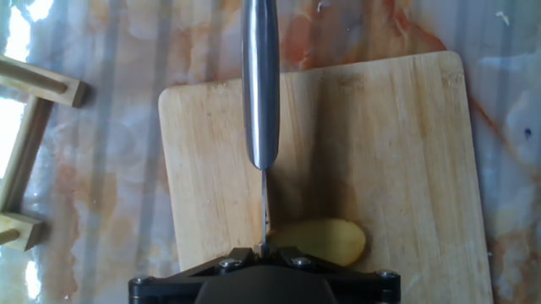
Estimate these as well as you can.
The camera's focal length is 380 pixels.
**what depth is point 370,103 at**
About 29.0 cm from the camera.

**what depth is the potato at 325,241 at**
About 28.5 cm from the camera.

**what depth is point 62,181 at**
About 29.4 cm from the camera.

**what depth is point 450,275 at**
About 29.4 cm from the camera.

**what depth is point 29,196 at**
About 29.2 cm from the camera.

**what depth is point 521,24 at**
About 31.4 cm from the camera.

